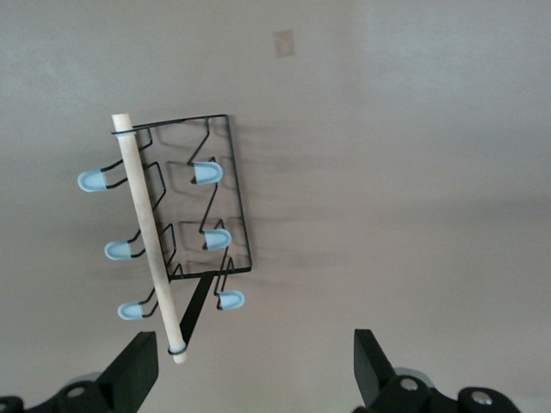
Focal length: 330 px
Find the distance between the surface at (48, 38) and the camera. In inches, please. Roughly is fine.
16
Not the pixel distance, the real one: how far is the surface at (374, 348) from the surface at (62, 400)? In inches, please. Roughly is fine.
4
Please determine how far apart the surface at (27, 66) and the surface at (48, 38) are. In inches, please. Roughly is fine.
2
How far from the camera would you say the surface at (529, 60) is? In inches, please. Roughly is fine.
16
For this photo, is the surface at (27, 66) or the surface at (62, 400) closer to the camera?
surface at (62, 400)
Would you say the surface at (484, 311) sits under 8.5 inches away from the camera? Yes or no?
No.
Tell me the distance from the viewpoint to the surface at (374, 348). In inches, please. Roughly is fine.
5
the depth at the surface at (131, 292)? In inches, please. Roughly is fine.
20
